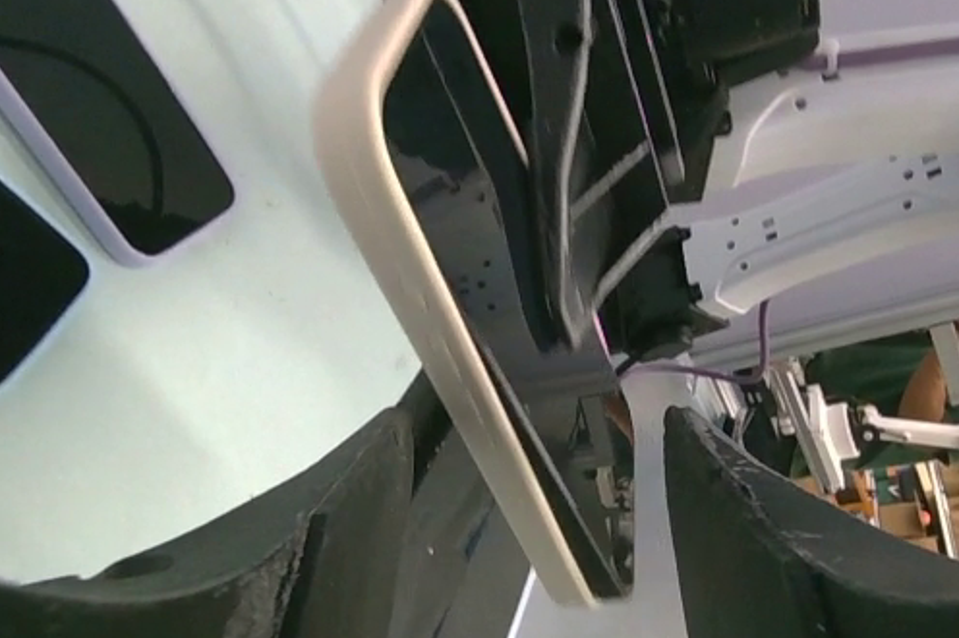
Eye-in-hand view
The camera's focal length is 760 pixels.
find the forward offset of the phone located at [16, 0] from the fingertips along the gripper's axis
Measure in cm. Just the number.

21

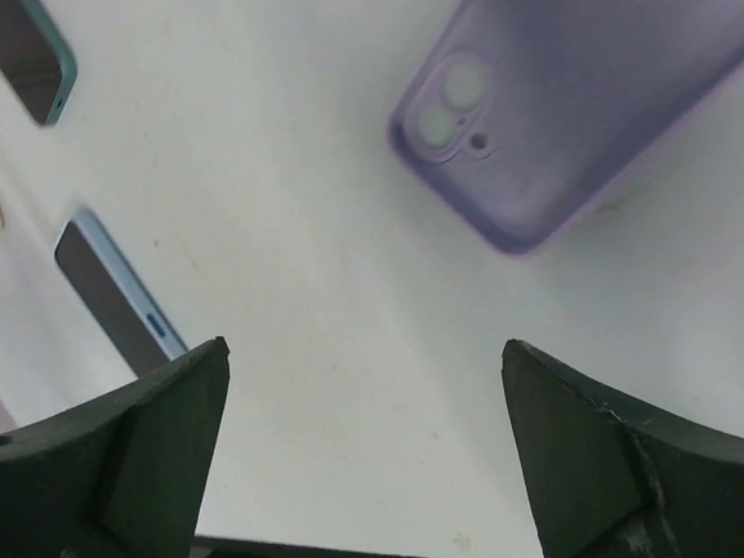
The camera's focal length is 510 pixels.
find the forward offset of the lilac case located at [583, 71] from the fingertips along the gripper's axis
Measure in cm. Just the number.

7

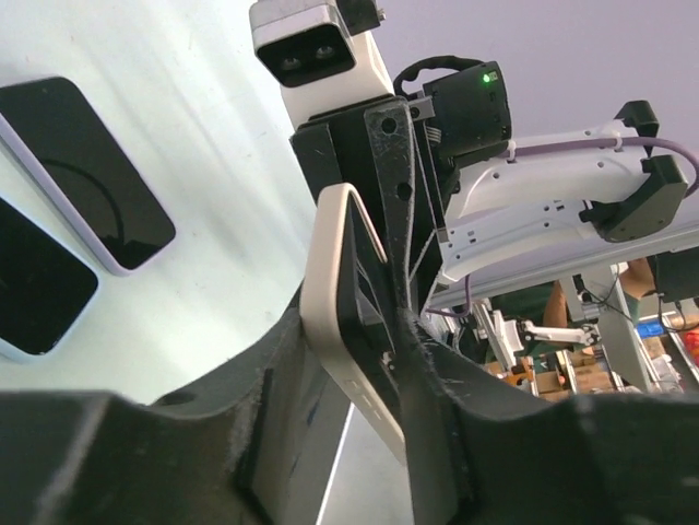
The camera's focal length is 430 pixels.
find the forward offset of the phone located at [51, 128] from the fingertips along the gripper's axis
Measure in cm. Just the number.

19

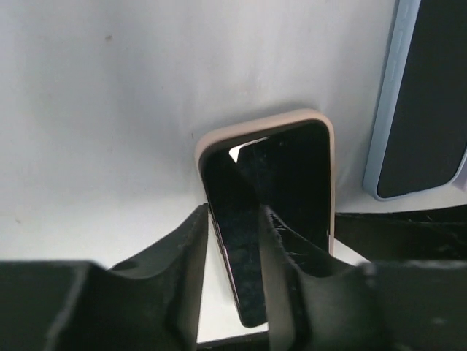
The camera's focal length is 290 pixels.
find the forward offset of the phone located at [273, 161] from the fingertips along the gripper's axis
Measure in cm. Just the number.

2

